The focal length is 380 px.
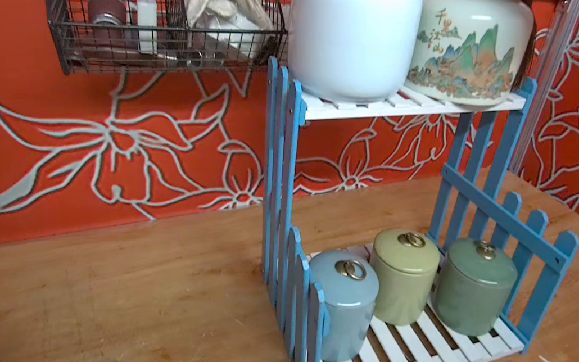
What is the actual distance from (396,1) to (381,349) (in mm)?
361

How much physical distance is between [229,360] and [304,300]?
0.145 meters

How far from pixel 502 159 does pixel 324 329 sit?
31.5 centimetres

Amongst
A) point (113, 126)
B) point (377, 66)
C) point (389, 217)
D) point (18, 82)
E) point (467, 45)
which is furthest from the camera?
point (389, 217)

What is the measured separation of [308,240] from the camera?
621 millimetres

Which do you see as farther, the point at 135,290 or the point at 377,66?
the point at 135,290

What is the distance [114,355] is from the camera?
1.421 feet

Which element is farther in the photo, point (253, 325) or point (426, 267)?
point (253, 325)

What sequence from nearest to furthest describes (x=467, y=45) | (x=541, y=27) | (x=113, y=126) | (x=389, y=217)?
(x=467, y=45) < (x=113, y=126) < (x=389, y=217) < (x=541, y=27)

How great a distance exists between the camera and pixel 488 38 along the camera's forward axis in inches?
13.68

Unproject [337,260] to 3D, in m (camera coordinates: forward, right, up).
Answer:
(0.415, 0.054, -0.081)

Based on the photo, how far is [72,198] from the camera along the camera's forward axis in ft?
1.946

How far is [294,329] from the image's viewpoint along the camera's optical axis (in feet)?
1.330

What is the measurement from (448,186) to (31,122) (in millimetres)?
606

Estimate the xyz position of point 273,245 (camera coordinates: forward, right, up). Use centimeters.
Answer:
(46.6, -1.8, -7.3)

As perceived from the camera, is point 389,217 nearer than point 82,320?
No

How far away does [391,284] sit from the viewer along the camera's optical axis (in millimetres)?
447

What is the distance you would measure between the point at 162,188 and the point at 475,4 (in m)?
0.514

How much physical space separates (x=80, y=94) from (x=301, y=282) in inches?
15.84

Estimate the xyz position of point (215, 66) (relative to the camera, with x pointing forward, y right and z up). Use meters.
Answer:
(0.441, -0.085, 0.126)

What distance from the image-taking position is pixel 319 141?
0.722 metres

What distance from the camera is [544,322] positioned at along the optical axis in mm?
514

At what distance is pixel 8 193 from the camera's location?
0.556 meters
